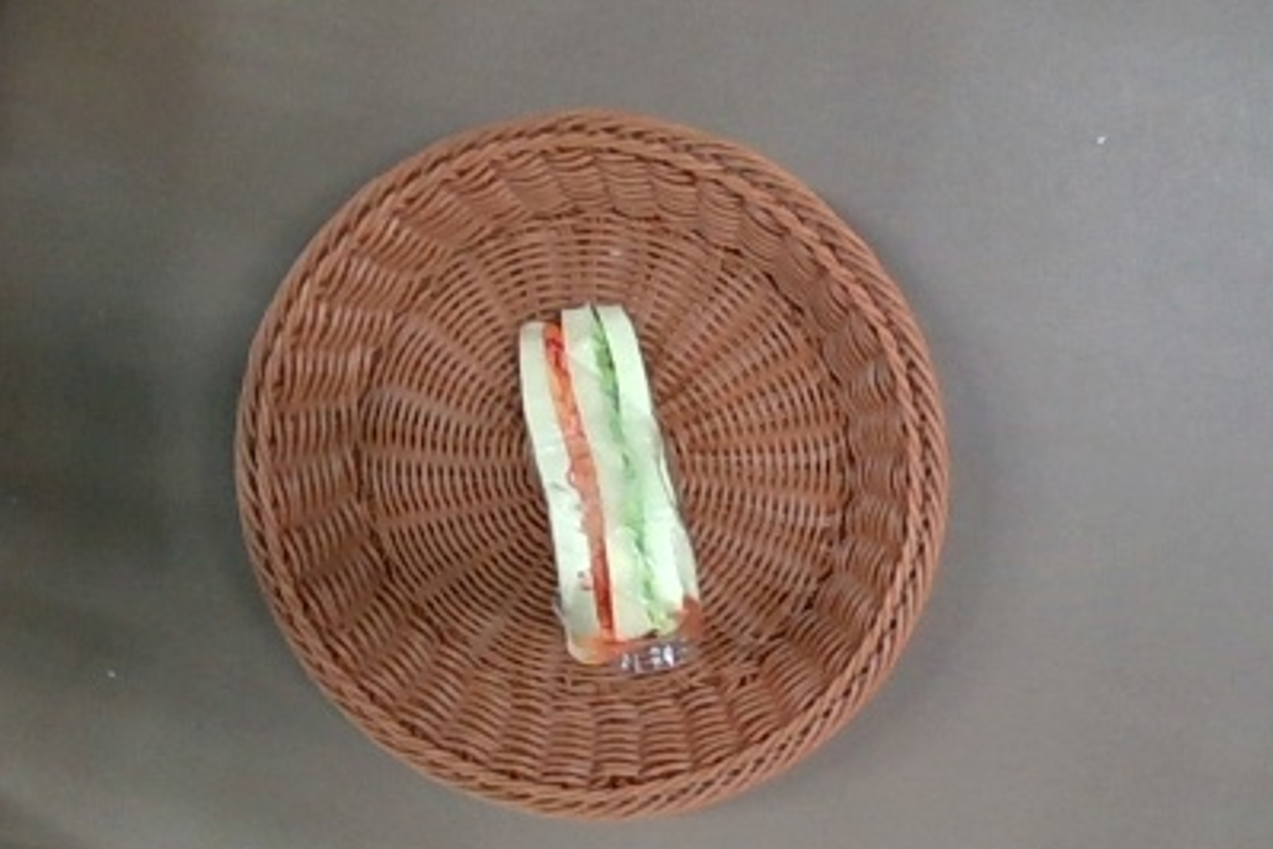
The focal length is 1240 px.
Question: To tow the basket @ (378, 560) closer to the centre of the photo, which side of it should the rope be tied to, left or right?
[A] left
[B] right
Answer: B

Question: After spinning the image a full circle, would the basket @ (378, 560) lie left or right of centre?
[A] right
[B] left
Answer: B

